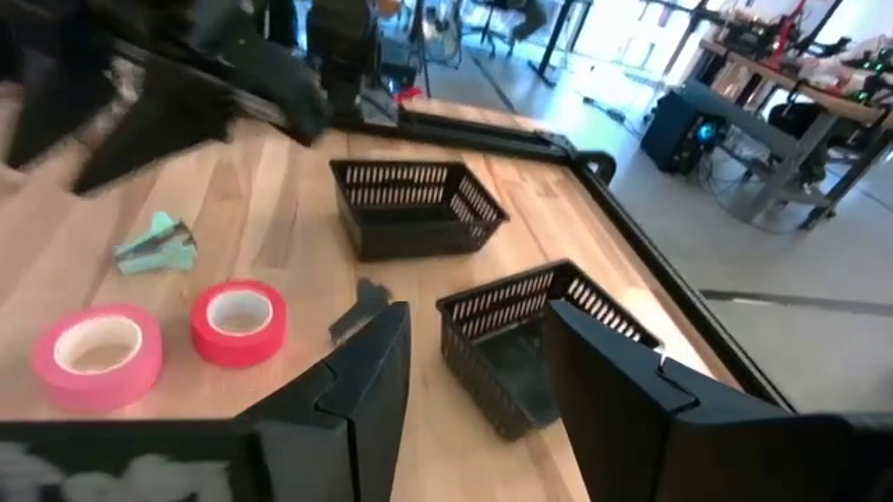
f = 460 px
(1) To approach the red tape roll seen at x=240, y=307 from the side facing the pink tape roll seen at x=98, y=350, do I come in from the right or left, in the camera view?
Solution: Left
(2) Does the pink tape roll seen at x=98, y=350 sit sideways between the red tape roll seen at x=240, y=307 and the image's left edge?
Solution: Yes
(3) Which direction, left or right, do you sweep the teal staple remover seen at x=162, y=250 to get it closer to the gripper, as the camera sees it?
Solution: Right
(4) To centre the teal staple remover seen at x=162, y=250 in view, should the wrist camera pan left or right?
Solution: Left
